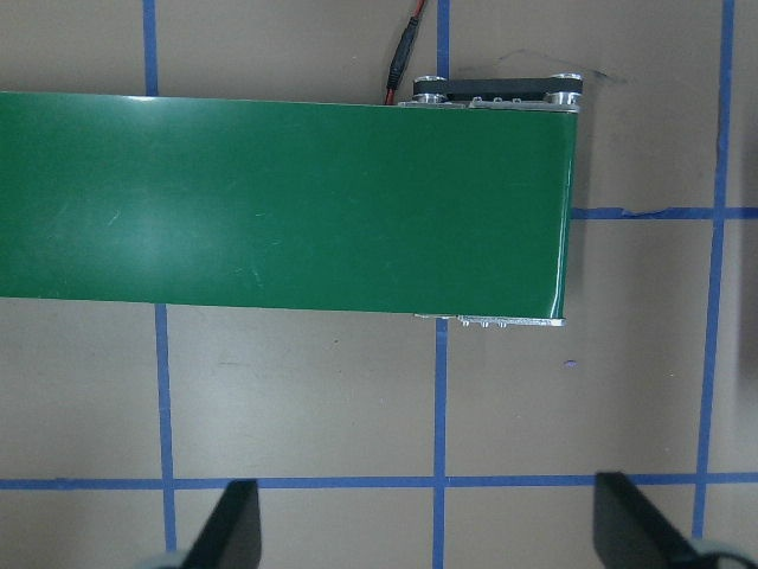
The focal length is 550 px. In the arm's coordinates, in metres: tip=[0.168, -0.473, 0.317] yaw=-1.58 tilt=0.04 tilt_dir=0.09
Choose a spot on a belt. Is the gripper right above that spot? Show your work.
Belt: pixel (286, 202)
Going straight down, the gripper lands at: (398, 329)
Error right in the image ≈ -0.082 m
Error up in the image ≈ 0.107 m
Image right, in the arm's axes = (cos(yaw), sin(yaw)) = (cos(-1.58), sin(-1.58)) = (-0.009, -1.000)
Image up, in the arm's axes = (-sin(yaw), cos(yaw)) = (1.000, -0.009)
Move = error right × image right + error up × image up = -0.082 × (-0.009, -1.000) + 0.107 × (1.000, -0.009) = (0.108, 0.081) m
Target = tip + move = (0.168, -0.473) + (0.108, 0.081) = (0.276, -0.392) m
Distance to move = √(0.108² + 0.081²) = 0.135 m
Lined up (within 0.02 m)? 0.135 ≥ 0.02, so no
